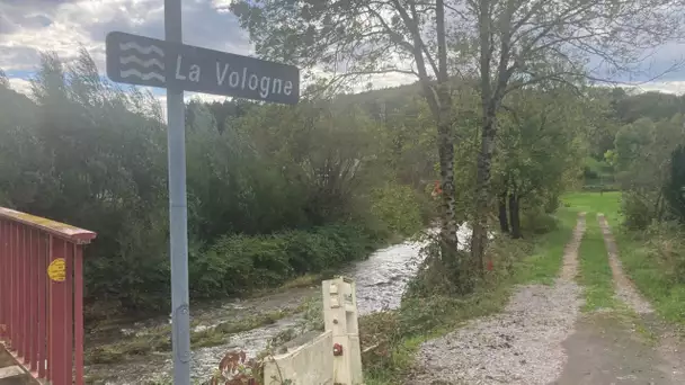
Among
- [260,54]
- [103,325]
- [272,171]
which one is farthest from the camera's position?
[272,171]

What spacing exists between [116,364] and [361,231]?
74.2 ft

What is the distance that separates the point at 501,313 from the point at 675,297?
159 inches

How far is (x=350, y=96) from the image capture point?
1445 centimetres

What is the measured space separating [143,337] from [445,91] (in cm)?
997

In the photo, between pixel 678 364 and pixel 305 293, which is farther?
pixel 305 293

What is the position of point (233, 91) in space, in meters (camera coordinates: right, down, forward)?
(-0.56, -0.52, 3.16)

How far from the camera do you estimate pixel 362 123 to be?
33.6 metres

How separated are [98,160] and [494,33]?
525 inches

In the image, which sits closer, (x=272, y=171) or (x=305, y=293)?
(x=305, y=293)

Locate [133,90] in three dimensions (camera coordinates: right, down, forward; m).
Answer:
(-7.19, -3.51, 21.09)

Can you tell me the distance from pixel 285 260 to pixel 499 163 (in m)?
10.2

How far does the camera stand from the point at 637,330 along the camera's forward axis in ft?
34.3

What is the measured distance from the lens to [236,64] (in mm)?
3113

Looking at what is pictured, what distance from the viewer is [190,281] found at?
22.7 m

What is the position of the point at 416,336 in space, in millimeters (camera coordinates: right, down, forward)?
(1252, 2437, 10398)

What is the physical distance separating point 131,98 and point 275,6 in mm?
11277

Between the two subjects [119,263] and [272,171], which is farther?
[272,171]

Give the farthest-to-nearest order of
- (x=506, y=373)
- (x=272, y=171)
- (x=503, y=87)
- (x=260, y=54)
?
(x=272, y=171) → (x=503, y=87) → (x=260, y=54) → (x=506, y=373)

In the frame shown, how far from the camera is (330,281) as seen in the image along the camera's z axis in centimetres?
539

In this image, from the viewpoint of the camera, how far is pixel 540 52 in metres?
14.7

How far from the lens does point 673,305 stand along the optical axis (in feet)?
40.5

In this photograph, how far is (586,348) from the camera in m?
9.06
